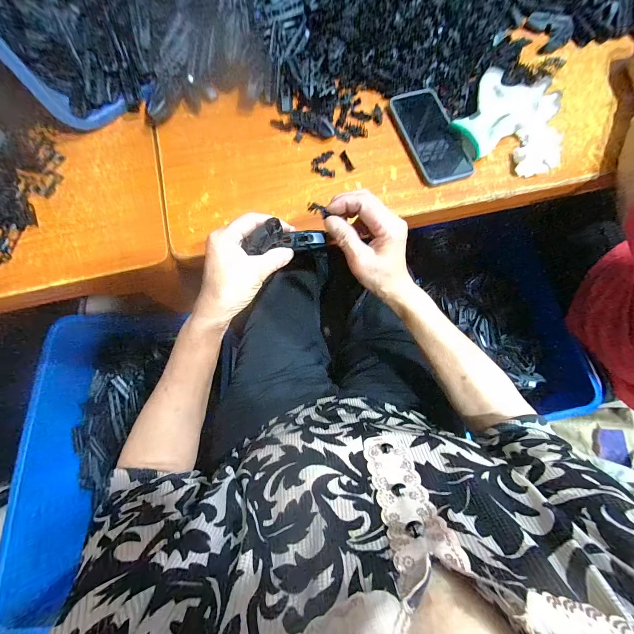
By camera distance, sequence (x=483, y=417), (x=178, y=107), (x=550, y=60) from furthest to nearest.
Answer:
(x=550, y=60) → (x=178, y=107) → (x=483, y=417)

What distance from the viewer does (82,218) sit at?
40.2 centimetres

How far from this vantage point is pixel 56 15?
406 millimetres

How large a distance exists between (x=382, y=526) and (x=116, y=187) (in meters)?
0.52

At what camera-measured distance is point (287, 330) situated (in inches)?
18.92

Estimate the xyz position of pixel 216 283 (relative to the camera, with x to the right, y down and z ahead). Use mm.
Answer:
(-105, -35, 299)

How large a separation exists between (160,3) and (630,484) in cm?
129.9

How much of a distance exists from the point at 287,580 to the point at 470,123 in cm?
57.9

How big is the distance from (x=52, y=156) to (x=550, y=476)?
28.60 inches

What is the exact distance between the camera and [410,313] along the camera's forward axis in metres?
0.33

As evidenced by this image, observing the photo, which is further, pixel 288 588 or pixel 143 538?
pixel 143 538

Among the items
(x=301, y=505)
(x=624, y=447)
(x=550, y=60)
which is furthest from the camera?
(x=624, y=447)

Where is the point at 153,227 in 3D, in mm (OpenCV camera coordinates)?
(-226, -124, 397)

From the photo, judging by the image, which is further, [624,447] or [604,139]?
[624,447]

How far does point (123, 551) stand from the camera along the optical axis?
0.20 m

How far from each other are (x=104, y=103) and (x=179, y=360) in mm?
412

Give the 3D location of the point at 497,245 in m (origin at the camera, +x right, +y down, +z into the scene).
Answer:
(0.475, -0.188, 0.753)

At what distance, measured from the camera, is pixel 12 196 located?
1.330ft

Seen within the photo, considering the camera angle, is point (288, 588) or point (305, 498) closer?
point (288, 588)

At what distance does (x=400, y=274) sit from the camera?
31.9 centimetres

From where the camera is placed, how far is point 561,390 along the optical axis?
2.407 ft

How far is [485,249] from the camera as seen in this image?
0.79m

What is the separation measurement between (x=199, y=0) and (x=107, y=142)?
0.835 feet
